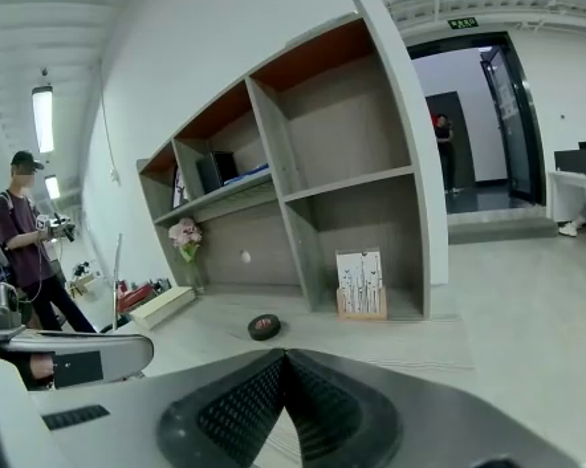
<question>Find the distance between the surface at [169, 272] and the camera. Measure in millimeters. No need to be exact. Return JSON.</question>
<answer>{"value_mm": 1210}</answer>
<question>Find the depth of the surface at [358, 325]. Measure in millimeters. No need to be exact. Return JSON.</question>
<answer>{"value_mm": 368}</answer>
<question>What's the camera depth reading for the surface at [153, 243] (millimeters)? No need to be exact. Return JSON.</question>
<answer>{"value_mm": 1212}</answer>
